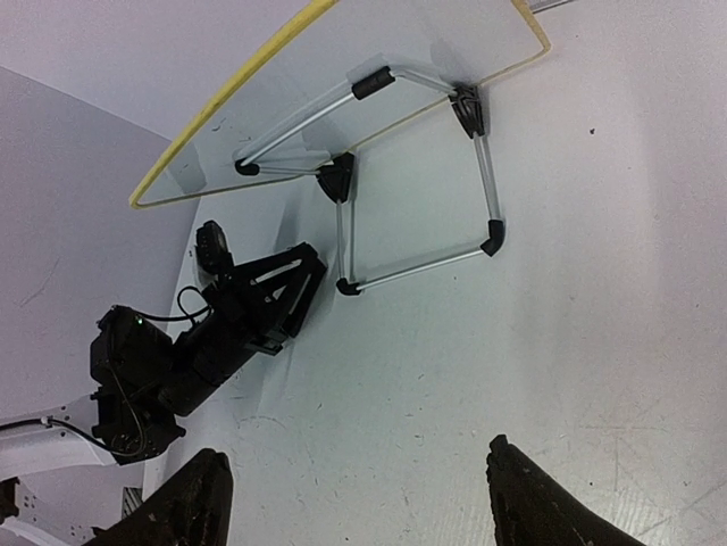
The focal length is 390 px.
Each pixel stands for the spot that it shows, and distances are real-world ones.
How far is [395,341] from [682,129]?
0.867 ft

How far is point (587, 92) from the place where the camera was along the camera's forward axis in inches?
9.30

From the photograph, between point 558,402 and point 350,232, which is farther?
point 350,232

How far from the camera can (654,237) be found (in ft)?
0.602

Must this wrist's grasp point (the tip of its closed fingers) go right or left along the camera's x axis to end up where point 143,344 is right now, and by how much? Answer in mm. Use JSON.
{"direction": "left", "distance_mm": 180}

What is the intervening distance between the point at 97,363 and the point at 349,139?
0.304 m

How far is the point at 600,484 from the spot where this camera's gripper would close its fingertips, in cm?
16.7

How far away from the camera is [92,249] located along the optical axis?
639mm

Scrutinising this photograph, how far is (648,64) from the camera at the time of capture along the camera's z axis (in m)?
0.201

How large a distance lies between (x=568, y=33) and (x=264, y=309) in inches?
14.31

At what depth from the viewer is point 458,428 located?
245mm

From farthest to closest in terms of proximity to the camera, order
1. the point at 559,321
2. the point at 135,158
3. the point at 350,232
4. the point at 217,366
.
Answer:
the point at 135,158 → the point at 350,232 → the point at 217,366 → the point at 559,321

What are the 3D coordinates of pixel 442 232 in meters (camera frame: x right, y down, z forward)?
(0.069, -0.032, 0.305)

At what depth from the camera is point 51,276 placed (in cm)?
58.0

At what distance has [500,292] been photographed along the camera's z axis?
0.253m

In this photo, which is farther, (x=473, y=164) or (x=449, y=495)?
(x=473, y=164)

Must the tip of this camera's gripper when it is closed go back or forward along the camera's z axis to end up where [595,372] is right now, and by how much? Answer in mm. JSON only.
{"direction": "forward", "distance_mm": 97}

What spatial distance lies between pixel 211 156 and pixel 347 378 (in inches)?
8.33

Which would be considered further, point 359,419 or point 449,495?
point 359,419

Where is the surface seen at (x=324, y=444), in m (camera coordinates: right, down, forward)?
(-0.028, 0.153, 0.329)

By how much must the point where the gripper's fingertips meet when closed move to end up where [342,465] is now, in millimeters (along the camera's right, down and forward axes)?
(-13, 113, 213)

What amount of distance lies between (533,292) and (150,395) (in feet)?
1.051

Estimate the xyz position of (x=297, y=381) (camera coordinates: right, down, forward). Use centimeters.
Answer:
(-5.8, 10.9, 38.0)

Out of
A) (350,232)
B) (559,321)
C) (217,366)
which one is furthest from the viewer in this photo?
(350,232)

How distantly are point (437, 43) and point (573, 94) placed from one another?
0.128 meters

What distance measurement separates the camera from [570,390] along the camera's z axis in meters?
0.199

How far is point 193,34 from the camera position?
0.440m
